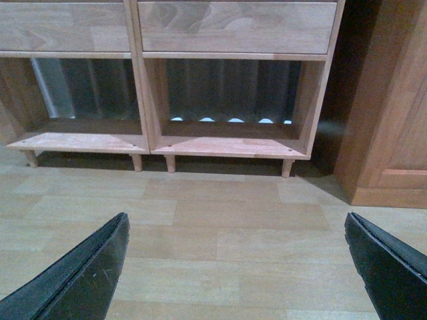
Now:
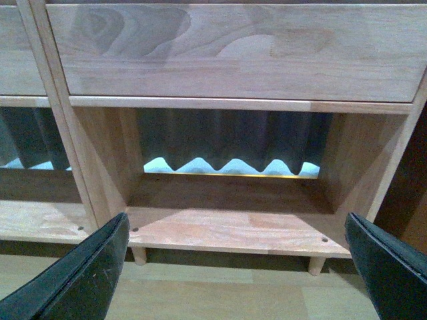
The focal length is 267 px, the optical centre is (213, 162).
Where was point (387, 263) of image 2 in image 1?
on the gripper
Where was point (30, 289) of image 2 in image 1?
on the gripper
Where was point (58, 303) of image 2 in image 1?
on the gripper
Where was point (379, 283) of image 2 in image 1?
on the gripper
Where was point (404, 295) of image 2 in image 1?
on the gripper
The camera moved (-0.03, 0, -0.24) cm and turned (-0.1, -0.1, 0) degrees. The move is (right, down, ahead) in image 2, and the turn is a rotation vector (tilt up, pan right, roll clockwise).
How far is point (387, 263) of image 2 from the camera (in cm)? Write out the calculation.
Same point in image 1: it moves with the camera, so can't triangulate
Estimated depth ≈ 7.9 cm
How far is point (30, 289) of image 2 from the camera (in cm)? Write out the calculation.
Same point in image 1: it moves with the camera, so can't triangulate
Estimated depth ≈ 6.3 cm
